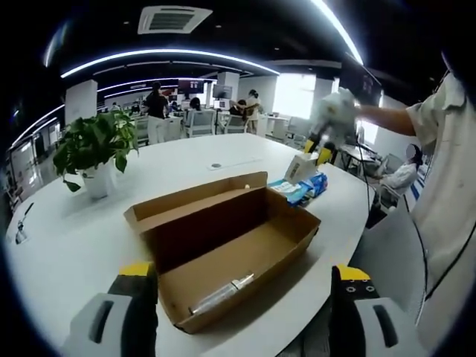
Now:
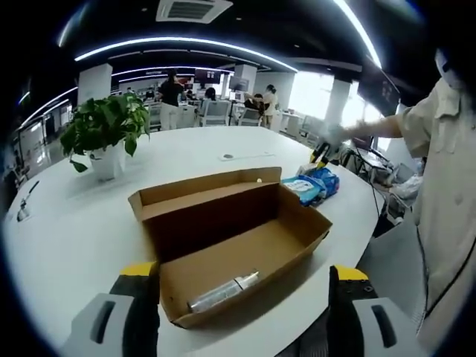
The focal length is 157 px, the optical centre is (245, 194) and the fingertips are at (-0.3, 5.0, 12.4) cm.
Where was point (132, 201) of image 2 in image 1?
[126, 216]
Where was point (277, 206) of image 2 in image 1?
[266, 209]
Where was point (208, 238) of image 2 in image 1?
[203, 245]
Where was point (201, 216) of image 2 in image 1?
[195, 225]
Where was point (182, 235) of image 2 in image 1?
[178, 244]
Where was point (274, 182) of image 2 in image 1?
[261, 187]
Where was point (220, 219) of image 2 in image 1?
[212, 226]
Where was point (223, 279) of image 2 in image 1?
[221, 282]
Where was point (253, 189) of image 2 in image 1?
[241, 195]
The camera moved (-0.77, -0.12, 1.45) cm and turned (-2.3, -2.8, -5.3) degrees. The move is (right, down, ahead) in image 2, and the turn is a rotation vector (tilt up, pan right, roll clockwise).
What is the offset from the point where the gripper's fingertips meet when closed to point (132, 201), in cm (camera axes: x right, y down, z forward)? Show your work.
In image 1: (126, 216)
Lens distortion: too large to triangulate
Estimated depth ≈ 20.0 cm
Right of the camera ≈ -17.8 cm
Down from the camera ≈ 1.1 cm
From the fingertips = (right, down, depth) − fingertips = (-17.8, 1.1, 20.0) − (-0.3, 5.0, 12.4) = (-17.5, -3.9, 7.6) cm
Between the fingers? no
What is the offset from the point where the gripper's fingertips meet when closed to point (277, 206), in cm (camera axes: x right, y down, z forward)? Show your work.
In image 1: (266, 209)
Lens distortion: small
Corrected for the turn = (266, 209) rotated by (2.3, 2.8, 5.3) degrees = (273, 205)
Disparity in x = 273 − 277 = -4 px, too small to triangulate
Estimated depth ≈ 36.4 cm
Right of the camera ≈ 7.6 cm
Down from the camera ≈ 2.9 cm
From the fingertips = (right, down, depth) − fingertips = (7.6, 2.9, 36.4) − (-0.3, 5.0, 12.4) = (7.9, -2.1, 24.0) cm
Between the fingers? no
